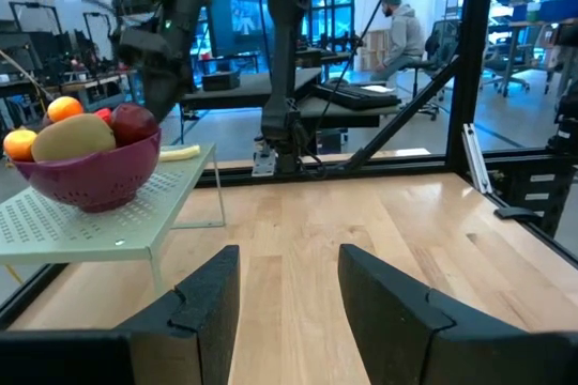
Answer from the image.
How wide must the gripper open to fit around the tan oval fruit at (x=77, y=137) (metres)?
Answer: about 0.035 metres
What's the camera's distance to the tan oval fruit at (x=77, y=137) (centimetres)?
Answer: about 30.3 centimetres
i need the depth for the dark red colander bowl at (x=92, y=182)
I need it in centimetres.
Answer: about 31.5 centimetres
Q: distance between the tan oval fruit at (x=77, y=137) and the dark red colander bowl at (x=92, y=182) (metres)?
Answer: about 0.042 metres
